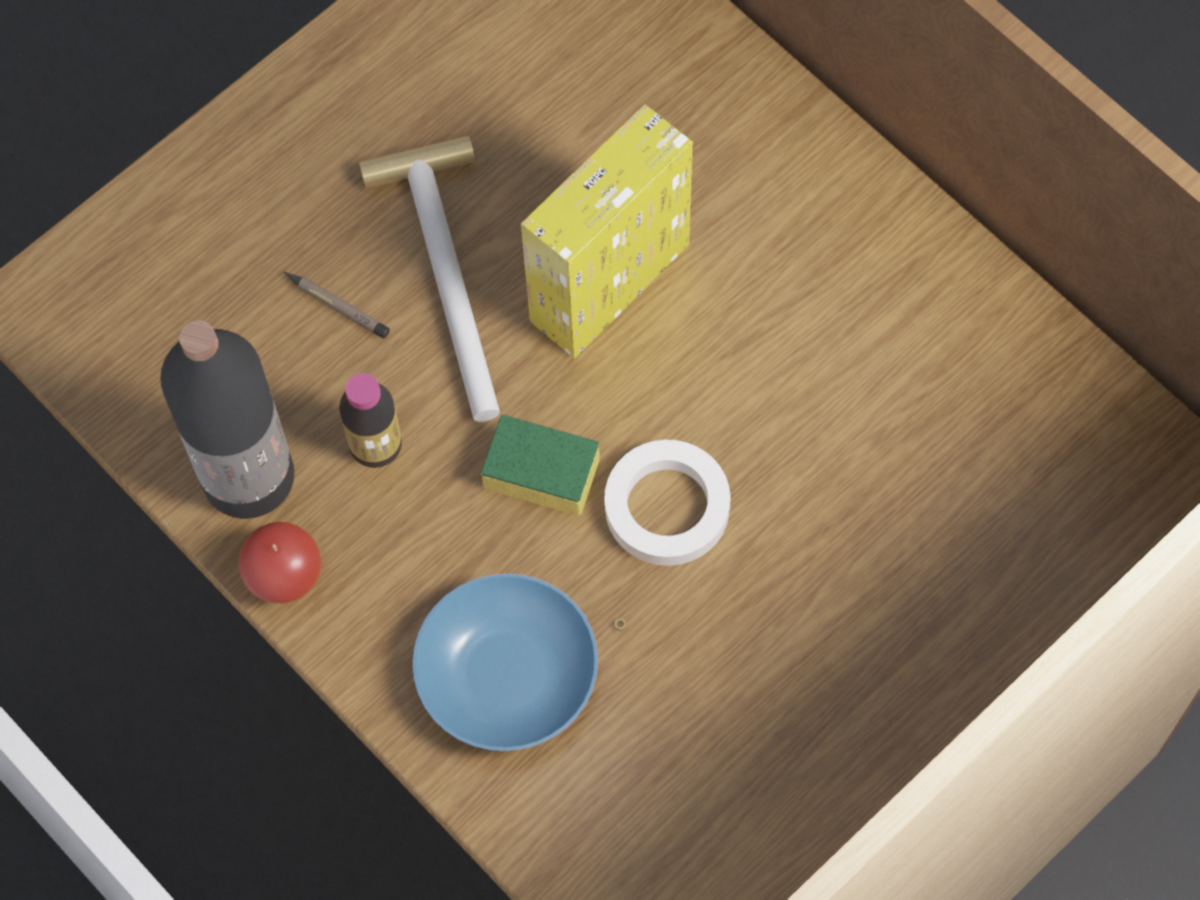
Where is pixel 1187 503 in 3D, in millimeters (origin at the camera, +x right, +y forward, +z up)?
(546, 2521, -50)

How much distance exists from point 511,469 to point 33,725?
108.3cm

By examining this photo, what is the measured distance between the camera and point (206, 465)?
2.416 meters

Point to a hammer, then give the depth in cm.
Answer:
[442, 254], 260.2 cm

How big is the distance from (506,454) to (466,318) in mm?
153

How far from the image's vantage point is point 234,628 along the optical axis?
337.7cm

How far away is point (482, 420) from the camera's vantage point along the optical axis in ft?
8.397

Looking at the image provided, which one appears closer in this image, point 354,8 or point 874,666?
point 874,666

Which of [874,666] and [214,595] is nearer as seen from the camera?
[874,666]

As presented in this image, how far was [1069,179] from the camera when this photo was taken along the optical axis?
245.2 centimetres

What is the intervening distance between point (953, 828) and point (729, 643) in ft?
1.106

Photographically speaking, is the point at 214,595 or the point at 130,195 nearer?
the point at 130,195

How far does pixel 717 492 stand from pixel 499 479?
7.94 inches

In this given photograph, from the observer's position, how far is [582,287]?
2.468m

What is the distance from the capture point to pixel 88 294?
2.620 meters

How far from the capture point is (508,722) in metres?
2.445

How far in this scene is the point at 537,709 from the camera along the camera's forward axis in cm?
245.1

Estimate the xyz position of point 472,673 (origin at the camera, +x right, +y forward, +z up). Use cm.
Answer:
(-11.6, 246.5, -20.3)
